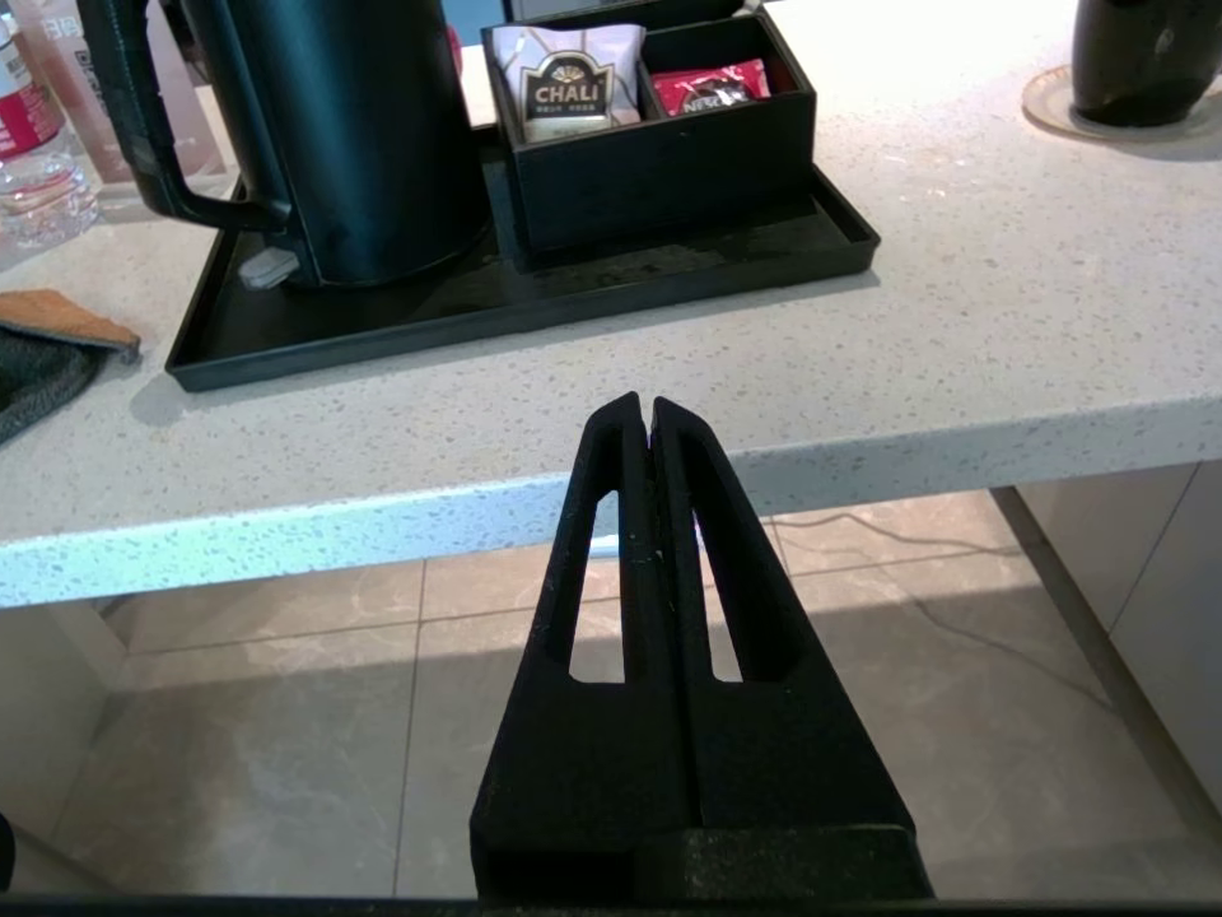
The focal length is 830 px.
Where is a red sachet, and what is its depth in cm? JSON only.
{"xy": [735, 87], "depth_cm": 49.1}
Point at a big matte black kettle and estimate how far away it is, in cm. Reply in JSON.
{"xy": [327, 68], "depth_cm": 39.9}
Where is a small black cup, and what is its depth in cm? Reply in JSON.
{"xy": [1153, 46], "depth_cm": 47.1}
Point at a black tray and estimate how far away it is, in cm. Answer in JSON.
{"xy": [260, 335], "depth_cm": 45.0}
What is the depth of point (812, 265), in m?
0.426
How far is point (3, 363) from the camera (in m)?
0.424
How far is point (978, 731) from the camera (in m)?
1.133
